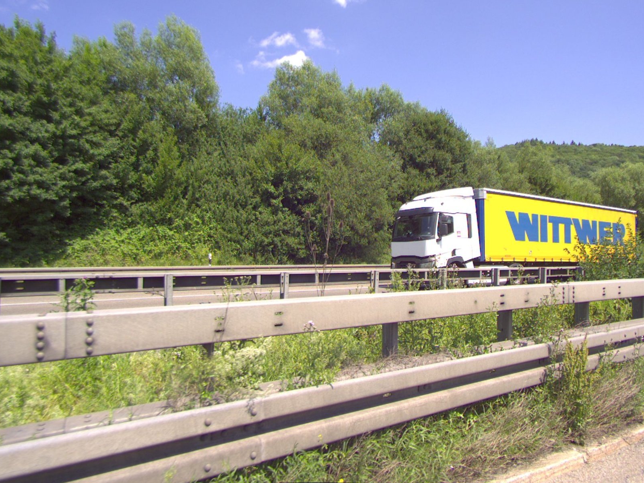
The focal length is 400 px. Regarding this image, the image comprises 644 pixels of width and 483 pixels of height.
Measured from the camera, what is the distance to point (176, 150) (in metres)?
25.7

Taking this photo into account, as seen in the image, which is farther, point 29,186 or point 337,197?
point 337,197

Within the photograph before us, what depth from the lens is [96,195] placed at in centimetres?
2205

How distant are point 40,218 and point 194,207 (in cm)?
806

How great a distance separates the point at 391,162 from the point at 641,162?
44269 millimetres

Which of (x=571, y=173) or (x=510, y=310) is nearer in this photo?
(x=510, y=310)

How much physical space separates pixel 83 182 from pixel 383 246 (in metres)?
20.5

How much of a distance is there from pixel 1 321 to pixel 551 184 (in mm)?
47867

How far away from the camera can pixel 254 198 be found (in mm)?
25236

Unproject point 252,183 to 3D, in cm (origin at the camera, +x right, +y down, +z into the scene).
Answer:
(-450, -359, 2571)

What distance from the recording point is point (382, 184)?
1337 inches

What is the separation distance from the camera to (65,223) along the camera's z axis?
21475mm

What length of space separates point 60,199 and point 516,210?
20.9m

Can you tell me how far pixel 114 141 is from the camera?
2359cm

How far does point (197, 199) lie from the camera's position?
2483cm

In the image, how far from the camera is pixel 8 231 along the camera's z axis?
60.9 ft

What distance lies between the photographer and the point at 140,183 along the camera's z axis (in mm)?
22973

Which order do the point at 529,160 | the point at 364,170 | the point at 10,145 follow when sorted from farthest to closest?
the point at 529,160 > the point at 364,170 > the point at 10,145

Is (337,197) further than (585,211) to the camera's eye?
Yes

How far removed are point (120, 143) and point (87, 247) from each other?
6110 mm

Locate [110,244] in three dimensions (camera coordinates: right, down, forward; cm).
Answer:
(-1121, 18, 2095)

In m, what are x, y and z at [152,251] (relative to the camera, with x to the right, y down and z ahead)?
(-9.46, 0.54, 22.11)

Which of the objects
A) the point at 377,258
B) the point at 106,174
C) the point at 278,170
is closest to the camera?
the point at 106,174
